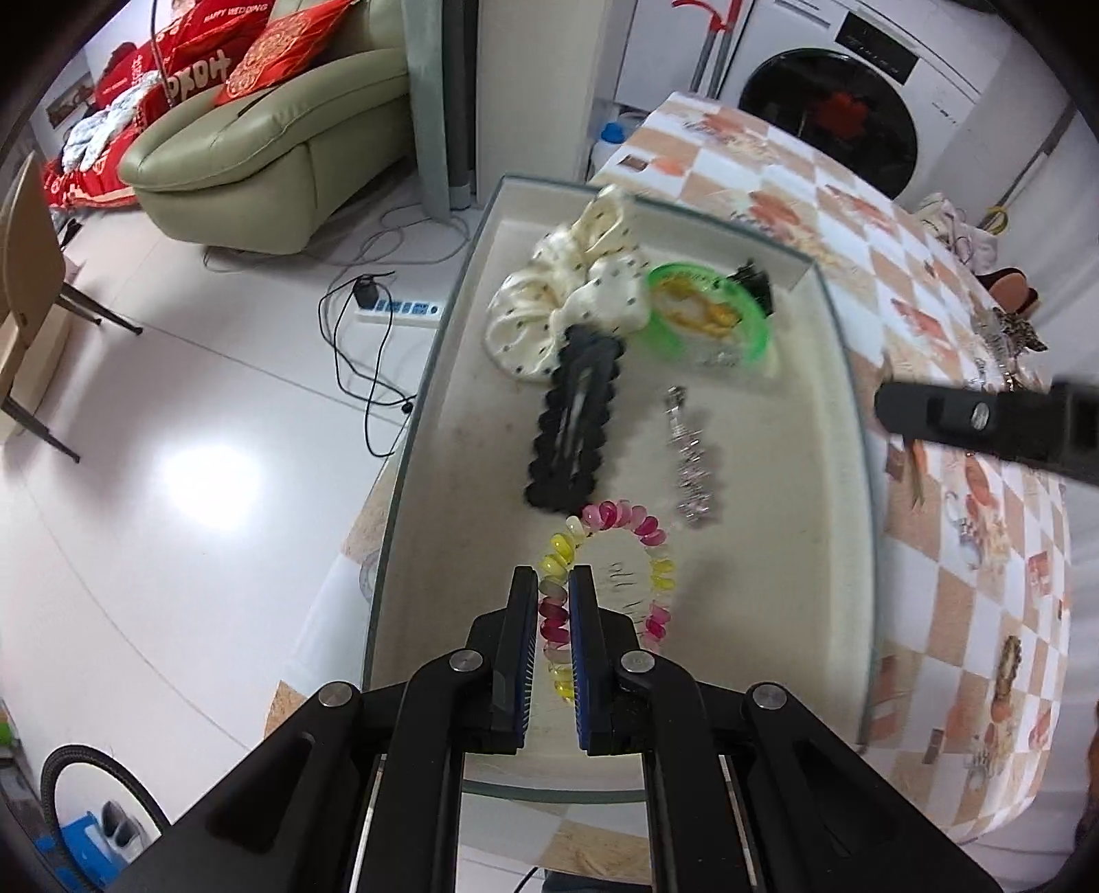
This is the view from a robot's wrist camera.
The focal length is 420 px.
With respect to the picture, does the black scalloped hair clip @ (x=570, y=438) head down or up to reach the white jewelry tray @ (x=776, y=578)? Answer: down
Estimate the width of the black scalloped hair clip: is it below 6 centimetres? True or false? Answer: true
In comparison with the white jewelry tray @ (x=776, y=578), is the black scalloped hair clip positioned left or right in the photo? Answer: left
